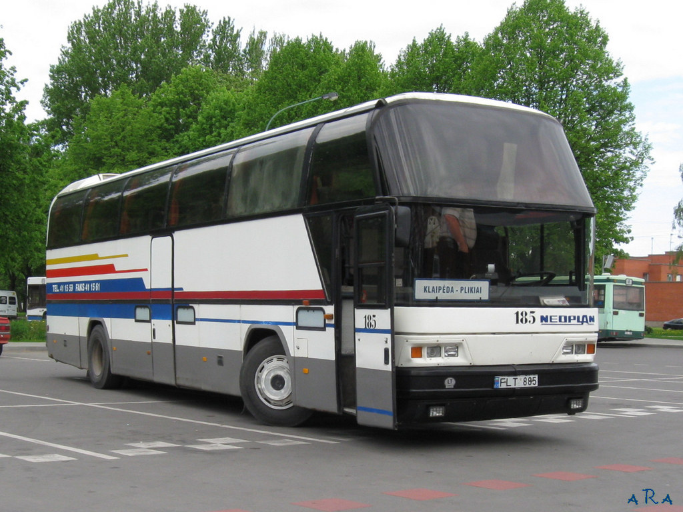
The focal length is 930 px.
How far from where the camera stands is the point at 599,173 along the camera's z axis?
1631 inches

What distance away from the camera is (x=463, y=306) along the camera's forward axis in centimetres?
952

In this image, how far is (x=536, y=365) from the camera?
9.93m

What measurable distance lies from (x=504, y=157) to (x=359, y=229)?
180 cm

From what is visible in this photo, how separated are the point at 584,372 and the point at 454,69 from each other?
35877 millimetres

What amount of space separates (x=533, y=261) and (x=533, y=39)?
34.4 metres

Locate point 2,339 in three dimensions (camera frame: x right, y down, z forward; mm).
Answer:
(-9650, 2382, 26469)

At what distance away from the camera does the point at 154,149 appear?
52.8 meters

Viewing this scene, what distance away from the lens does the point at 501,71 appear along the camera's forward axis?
4272 centimetres

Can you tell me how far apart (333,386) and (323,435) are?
0.91 meters

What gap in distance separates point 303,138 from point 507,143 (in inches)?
101

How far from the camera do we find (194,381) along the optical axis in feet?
44.8

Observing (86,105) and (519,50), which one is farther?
(86,105)

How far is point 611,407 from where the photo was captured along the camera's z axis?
571 inches

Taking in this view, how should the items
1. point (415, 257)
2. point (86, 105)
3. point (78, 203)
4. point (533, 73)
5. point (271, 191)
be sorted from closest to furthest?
point (415, 257), point (271, 191), point (78, 203), point (533, 73), point (86, 105)

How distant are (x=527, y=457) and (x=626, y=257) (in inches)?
1555

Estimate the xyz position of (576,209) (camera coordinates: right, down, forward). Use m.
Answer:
(2.62, -0.52, 10.38)

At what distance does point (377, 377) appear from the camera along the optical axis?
956 cm

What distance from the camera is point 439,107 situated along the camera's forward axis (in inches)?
397

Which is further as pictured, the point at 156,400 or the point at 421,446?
the point at 156,400

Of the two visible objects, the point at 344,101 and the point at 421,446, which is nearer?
the point at 421,446

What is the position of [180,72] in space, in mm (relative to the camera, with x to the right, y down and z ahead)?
(-11385, -12988, 65750)

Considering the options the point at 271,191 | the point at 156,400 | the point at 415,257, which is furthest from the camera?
the point at 156,400
